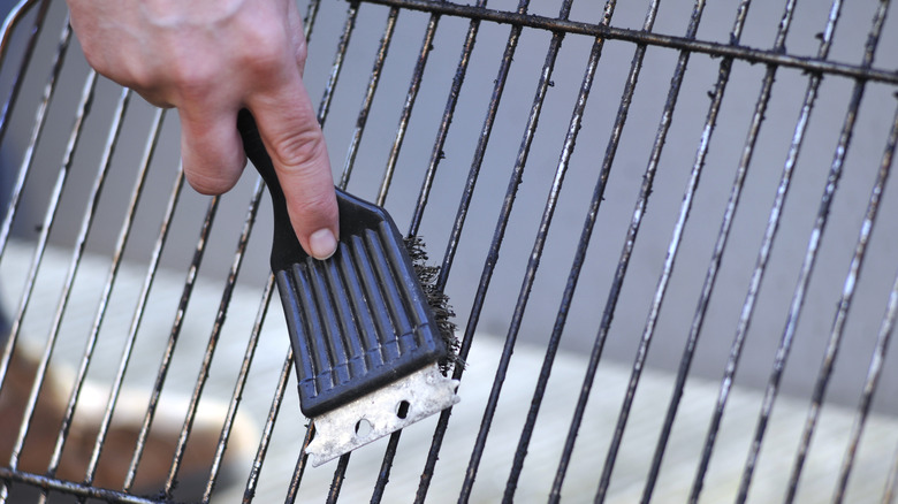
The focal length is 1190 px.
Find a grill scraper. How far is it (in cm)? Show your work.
Pixel: (355, 325)
Edge pixels: (244, 111), (393, 432)
Apparent size = √((393 - 244)² + (432 - 111)²) = 354 px
Physical size ≈ 13.8 cm
Depth = focal length · physical size / apparent size = 1190 · 13.8 / 354 = 46.4 cm
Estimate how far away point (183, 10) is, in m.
0.39
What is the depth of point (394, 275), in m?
0.47
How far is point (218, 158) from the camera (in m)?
0.42
